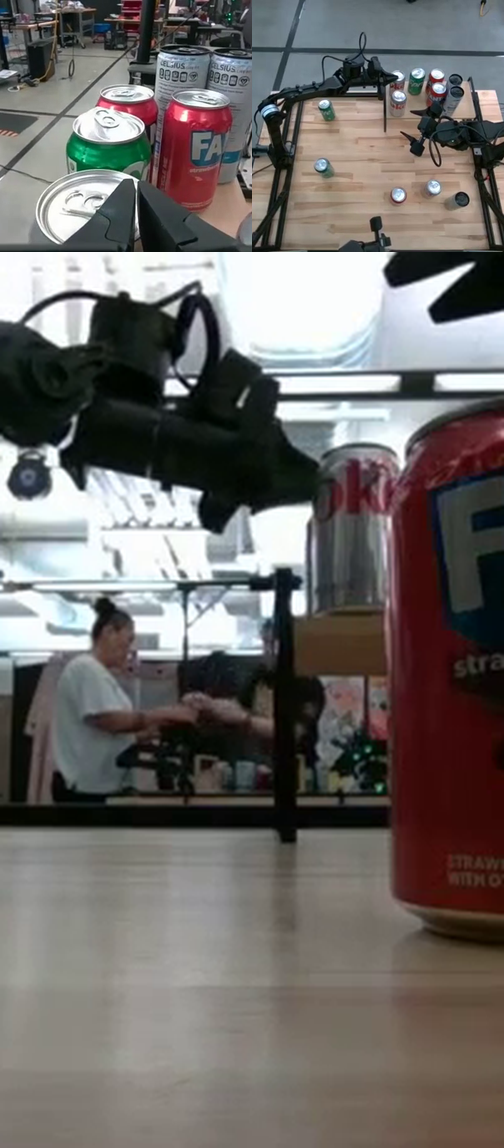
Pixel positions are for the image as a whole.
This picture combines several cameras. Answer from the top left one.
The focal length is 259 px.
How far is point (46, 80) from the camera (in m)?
4.154
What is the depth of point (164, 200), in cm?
8.4
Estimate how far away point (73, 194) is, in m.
0.118
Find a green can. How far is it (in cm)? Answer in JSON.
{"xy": [110, 143], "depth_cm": 16.7}
